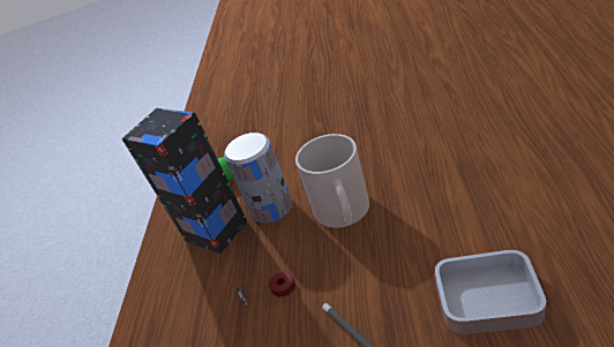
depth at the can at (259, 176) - 655 mm
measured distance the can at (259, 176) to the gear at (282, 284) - 146 mm
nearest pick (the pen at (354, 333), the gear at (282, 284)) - The pen
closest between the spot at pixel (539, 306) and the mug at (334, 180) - The spot at pixel (539, 306)
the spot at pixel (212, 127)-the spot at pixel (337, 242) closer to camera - The spot at pixel (337, 242)
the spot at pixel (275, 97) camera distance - 995 mm
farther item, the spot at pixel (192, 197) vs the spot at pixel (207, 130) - The spot at pixel (207, 130)
